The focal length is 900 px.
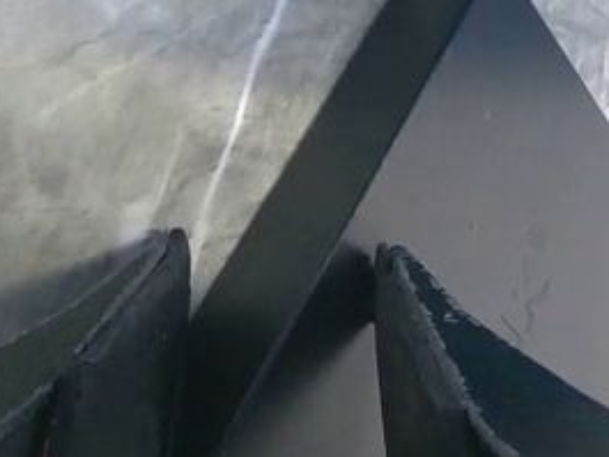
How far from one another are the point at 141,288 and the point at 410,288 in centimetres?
3.5

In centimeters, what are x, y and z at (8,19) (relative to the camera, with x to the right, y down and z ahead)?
(-4.3, -3.1, 13.0)

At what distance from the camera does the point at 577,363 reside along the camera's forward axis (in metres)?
0.20

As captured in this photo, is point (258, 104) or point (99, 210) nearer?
point (99, 210)

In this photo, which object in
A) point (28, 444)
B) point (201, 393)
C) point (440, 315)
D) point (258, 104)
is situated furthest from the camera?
point (258, 104)

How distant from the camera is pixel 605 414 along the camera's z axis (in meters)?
0.08

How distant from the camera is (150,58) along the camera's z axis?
14.7 cm

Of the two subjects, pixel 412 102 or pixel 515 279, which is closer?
pixel 412 102

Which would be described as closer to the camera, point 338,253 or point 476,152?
point 338,253

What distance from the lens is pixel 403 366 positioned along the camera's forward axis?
0.355ft

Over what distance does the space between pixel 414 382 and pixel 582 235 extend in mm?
114

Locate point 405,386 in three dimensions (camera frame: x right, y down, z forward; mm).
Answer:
(12, 18, 105)

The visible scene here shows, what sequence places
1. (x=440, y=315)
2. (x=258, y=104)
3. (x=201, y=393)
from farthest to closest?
(x=258, y=104) → (x=201, y=393) → (x=440, y=315)

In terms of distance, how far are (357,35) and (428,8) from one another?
0.02 meters

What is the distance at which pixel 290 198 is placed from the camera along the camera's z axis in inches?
6.35

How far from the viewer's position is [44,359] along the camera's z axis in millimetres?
95

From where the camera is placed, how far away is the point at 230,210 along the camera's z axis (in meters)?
0.16

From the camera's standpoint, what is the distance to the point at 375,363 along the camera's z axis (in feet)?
0.51

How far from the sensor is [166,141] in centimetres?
15.1

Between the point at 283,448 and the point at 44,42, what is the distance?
0.07m

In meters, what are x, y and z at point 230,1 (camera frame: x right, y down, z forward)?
(-0.013, -0.040, 0.158)

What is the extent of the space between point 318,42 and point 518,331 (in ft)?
0.23

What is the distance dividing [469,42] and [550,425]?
0.10 meters
